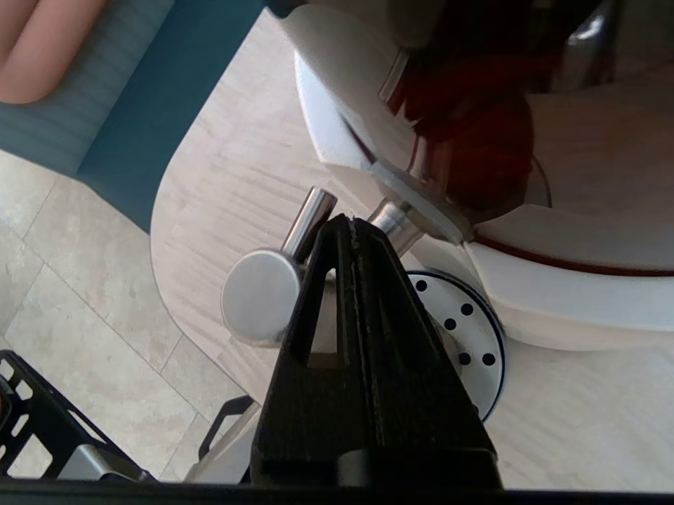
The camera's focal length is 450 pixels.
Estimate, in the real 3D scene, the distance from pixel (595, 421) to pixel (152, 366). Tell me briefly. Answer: roughly 57.9 in
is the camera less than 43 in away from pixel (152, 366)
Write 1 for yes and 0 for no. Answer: 0
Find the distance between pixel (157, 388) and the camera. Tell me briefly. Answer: 58.3 in or so.
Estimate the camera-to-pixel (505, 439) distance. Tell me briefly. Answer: 12.5 in or so.
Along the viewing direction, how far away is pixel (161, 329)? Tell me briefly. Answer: That's 59.8 in.
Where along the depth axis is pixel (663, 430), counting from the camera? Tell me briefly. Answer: About 11.3 in from the camera.
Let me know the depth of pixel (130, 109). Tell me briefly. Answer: Approximately 38.5 in.
